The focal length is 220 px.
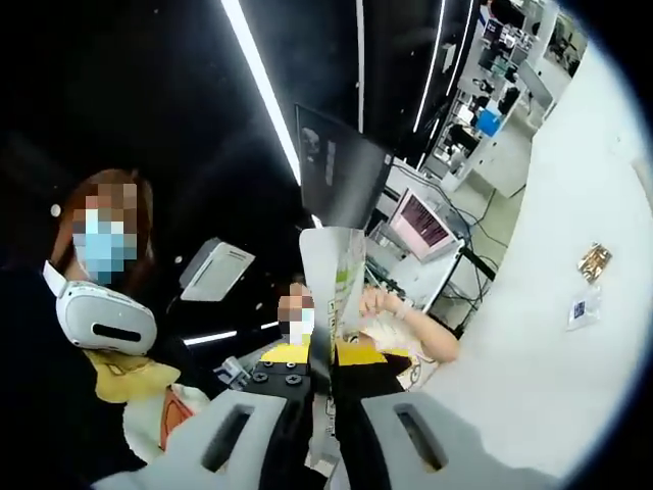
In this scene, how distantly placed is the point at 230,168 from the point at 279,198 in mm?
1066

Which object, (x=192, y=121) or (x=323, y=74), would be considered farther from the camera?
(x=323, y=74)

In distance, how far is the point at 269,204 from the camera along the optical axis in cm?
308.2

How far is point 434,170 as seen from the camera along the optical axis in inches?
187.40

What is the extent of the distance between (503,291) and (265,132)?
2.529 metres

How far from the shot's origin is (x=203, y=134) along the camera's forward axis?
64.40 inches

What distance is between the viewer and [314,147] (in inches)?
27.01

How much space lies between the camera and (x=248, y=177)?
2.443m

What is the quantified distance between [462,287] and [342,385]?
2.278m

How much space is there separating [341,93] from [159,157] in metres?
2.451

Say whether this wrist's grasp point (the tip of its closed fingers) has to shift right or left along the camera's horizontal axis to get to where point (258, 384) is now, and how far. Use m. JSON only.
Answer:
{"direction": "left", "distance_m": 0.036}

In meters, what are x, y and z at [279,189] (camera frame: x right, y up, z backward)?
(-0.640, 0.819, -3.001)

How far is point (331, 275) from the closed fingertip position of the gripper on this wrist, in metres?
0.053

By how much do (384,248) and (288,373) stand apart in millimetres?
5666

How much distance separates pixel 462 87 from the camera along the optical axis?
3.387 meters

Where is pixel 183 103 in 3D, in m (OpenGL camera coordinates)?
(-1.204, 1.224, -1.256)

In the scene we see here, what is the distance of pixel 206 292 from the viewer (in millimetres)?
2723

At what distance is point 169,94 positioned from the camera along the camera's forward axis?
3.605 ft

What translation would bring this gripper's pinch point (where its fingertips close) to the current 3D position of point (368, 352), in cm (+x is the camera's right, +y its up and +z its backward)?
(1.0, 0.6, 3.8)

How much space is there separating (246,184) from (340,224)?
6.453 feet

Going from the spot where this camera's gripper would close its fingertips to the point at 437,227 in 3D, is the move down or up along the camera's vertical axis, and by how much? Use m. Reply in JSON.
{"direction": "up", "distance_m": 0.115}

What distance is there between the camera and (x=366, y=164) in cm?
57.1

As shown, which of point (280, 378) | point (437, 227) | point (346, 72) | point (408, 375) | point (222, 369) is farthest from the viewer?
point (222, 369)

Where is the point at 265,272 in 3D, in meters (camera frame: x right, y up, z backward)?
(-1.149, -0.516, -4.189)

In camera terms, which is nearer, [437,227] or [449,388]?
[449,388]

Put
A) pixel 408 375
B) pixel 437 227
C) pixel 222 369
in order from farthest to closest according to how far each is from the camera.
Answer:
pixel 222 369
pixel 437 227
pixel 408 375

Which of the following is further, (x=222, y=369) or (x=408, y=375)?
(x=222, y=369)
